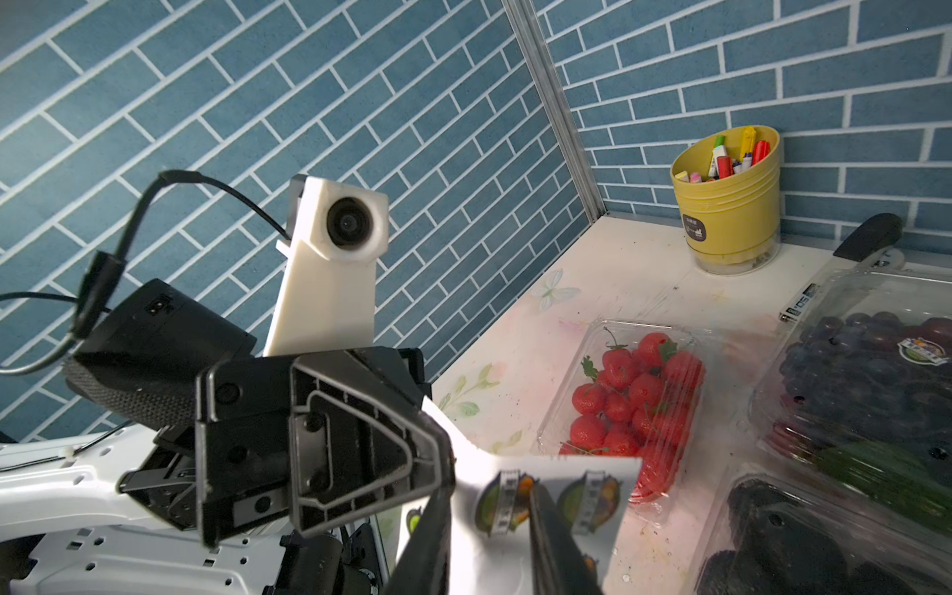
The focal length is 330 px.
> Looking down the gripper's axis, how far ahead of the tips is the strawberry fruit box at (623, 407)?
I'd say 24.4 centimetres.
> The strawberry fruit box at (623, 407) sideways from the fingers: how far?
Looks like 16.5 centimetres to the right.
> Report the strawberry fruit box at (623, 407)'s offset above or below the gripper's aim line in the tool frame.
Go 18.7 centimetres down.
